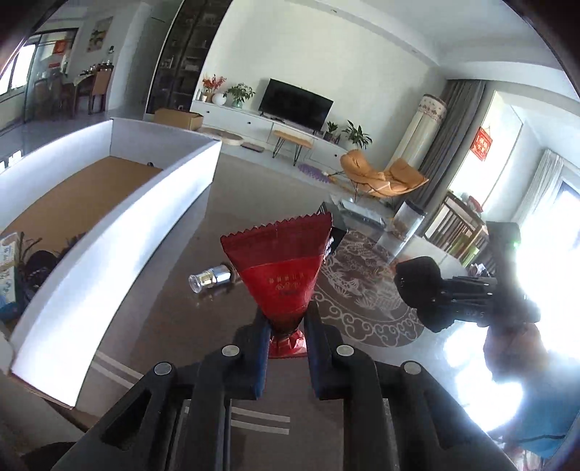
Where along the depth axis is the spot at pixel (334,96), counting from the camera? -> 93.1 inches.
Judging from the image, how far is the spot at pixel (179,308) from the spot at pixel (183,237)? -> 4.8 inches.
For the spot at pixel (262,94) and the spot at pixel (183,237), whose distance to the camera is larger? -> The spot at pixel (262,94).
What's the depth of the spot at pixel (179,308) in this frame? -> 8.8 inches.
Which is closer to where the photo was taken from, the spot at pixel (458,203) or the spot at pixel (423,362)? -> The spot at pixel (423,362).
